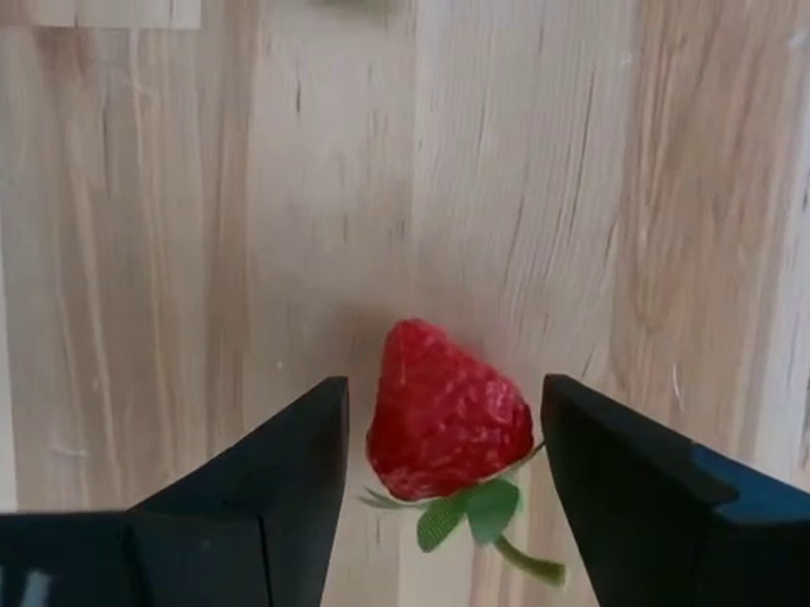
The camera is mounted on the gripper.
<question>How far into the scene is the red strawberry, counting from the camera, in millimetres?</question>
<answer>approx. 93 mm</answer>
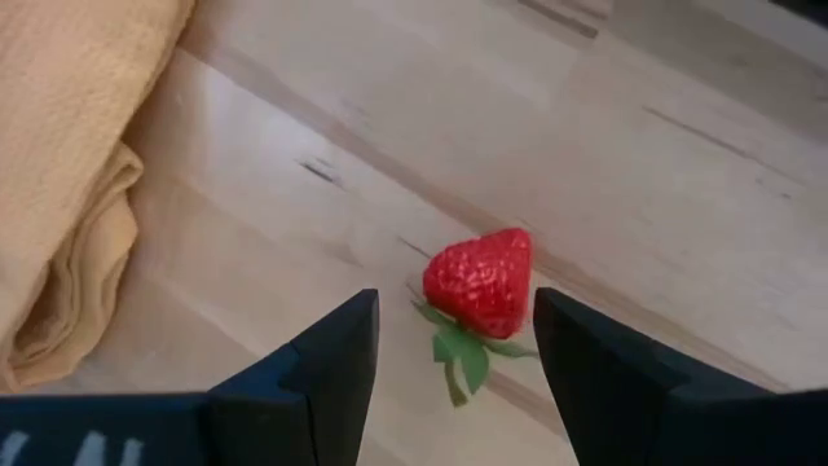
<question>How far into the scene is the yellow cloth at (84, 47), counting from the camera, in millimetres?</question>
<answer>approx. 136 mm</answer>
